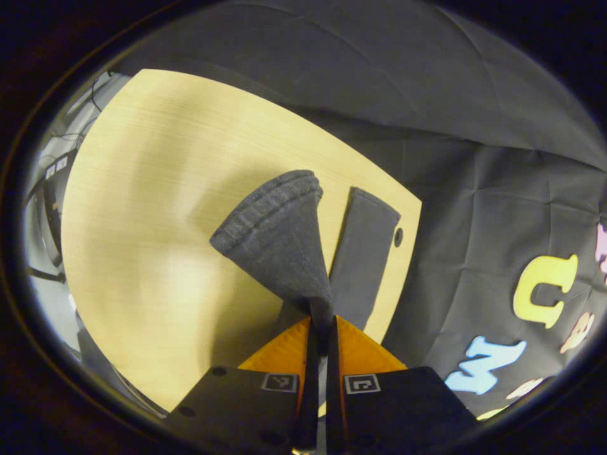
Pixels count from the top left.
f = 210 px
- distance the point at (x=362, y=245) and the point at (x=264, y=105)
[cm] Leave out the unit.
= 37.6
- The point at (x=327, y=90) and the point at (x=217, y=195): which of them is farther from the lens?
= point at (x=327, y=90)
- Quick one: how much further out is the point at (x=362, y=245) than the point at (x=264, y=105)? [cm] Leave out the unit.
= 19.4
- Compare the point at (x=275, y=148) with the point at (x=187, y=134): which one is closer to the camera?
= point at (x=187, y=134)
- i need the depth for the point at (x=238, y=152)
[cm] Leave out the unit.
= 24.4
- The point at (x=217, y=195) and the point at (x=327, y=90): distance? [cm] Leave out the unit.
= 88.9
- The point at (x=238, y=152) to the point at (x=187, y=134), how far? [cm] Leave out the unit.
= 7.6
